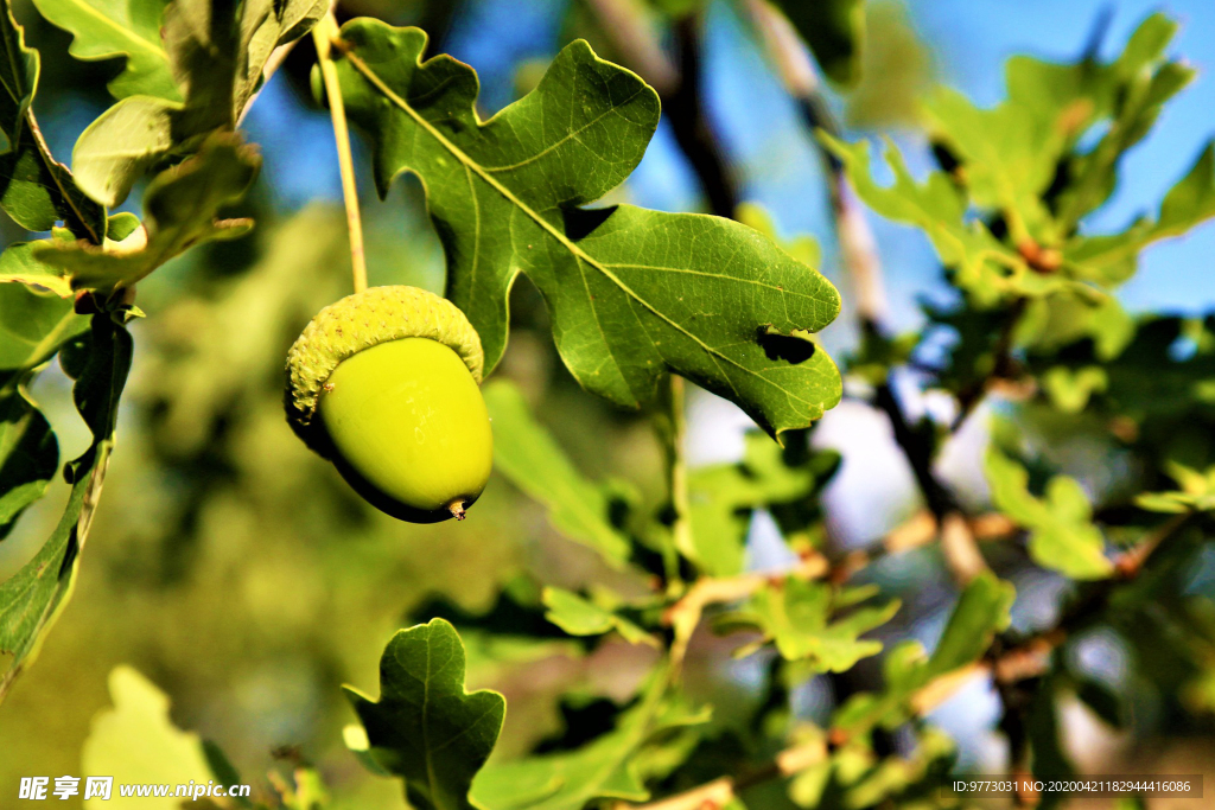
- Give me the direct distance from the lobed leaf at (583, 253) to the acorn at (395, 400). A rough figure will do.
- ~3 cm
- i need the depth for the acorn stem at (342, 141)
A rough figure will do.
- ~12 cm
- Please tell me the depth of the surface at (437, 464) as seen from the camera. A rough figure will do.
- ~12 cm
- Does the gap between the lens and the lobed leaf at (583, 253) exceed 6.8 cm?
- yep
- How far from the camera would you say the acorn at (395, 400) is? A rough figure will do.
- ~12 cm
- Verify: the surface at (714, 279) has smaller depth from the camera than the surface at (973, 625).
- yep
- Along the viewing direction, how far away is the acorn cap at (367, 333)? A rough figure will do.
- ~13 cm
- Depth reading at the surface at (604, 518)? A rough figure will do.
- ~19 cm
